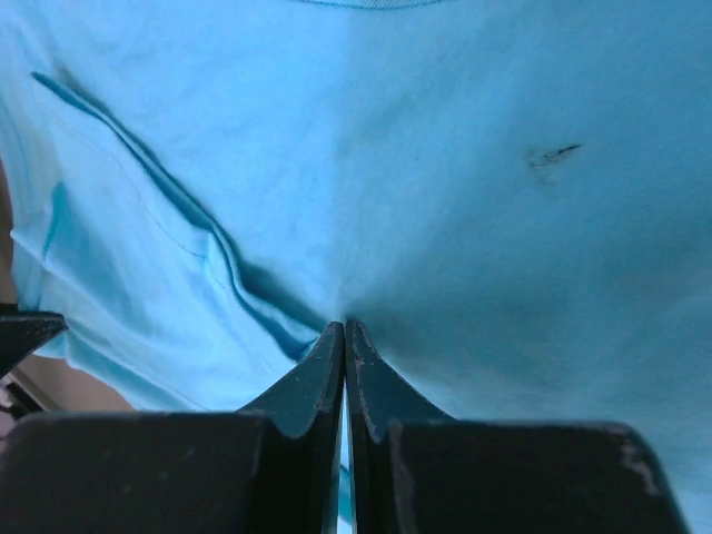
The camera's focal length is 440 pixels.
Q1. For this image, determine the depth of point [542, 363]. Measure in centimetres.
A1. 10.9 cm

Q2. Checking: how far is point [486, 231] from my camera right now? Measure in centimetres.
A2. 10.3 cm

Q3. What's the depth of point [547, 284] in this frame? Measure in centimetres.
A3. 10.0 cm

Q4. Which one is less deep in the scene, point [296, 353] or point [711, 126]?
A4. Point [711, 126]

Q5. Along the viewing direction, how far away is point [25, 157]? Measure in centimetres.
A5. 22.9 cm

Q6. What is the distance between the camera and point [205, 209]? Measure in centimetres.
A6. 15.8 cm

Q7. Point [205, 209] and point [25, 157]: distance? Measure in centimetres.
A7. 14.6 cm

